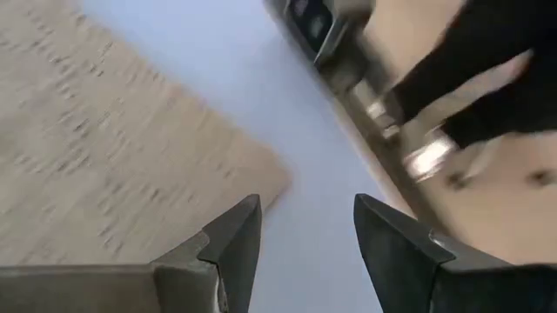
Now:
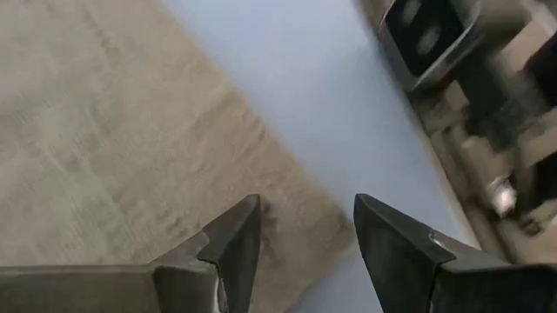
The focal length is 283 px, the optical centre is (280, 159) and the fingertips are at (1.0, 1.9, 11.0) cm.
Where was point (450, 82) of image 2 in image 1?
[340, 54]
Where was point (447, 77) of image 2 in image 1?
[337, 52]
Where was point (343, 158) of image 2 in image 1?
[276, 122]
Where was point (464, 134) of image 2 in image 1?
[359, 90]
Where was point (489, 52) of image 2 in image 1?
[356, 33]
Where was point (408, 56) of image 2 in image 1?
[308, 38]
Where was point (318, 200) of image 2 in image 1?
[264, 153]
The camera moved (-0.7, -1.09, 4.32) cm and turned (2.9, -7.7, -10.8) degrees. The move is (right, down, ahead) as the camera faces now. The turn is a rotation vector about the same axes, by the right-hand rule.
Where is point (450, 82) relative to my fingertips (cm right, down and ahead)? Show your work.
Match in image 1: (340, 54)
Lens distortion: small
With the camera's turn undone = (340, 54) rotated by (-2.9, 7.7, 10.8) degrees = (398, 83)
Parallax in x = 398 - 450 = -52 px
Pixels from centre = 398 - 280 = 118 px
Depth = (focal length · move right - pixels from centre · move ahead) / parallax = (283 · (-0.7) - 118 · 4.32) / (-52) = (-198.1 - 509.76) / (-52) = -707.86 / (-52) = 13.6 cm
Right of the camera = (x - centre x) · depth / focal length = (450 - 280) · 13.6 / 283 = 8.2 cm
Down from the camera = (y - centre y) · depth / focal length = (82 - 159) · 13.6 / 283 = -3.7 cm
From the fingertips = (right, down, depth) - fingertips = (8.2, -3.7, 13.6) - (1.0, 1.9, 11.0) = (7.2, -5.6, 2.6) cm
Would the fingertips close on that exact spot? no
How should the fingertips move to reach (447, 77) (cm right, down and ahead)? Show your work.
Match in image 1: (337, 52)
Lens distortion: small
With the camera's turn undone = (337, 52) rotated by (-2.9, 7.7, 10.8) degrees = (395, 80)
Parallax in x = 395 - 447 = -52 px
Pixels from centre = 395 - 280 = 115 px
Depth = (focal length · move right - pixels from centre · move ahead) / parallax = (283 · (-0.7) - 115 · 4.32) / (-52) = (-198.1 - 496.8) / (-52) = -694.9 / (-52) = 13.4 cm
Right of the camera = (x - centre x) · depth / focal length = (447 - 280) · 13.4 / 283 = 7.9 cm
Down from the camera = (y - centre y) · depth / focal length = (77 - 159) · 13.4 / 283 = -3.9 cm
From the fingertips = (right, down, depth) - fingertips = (7.9, -3.9, 13.4) - (1.0, 1.9, 11.0) = (6.9, -5.8, 2.4) cm
Would the fingertips close on that exact spot? no
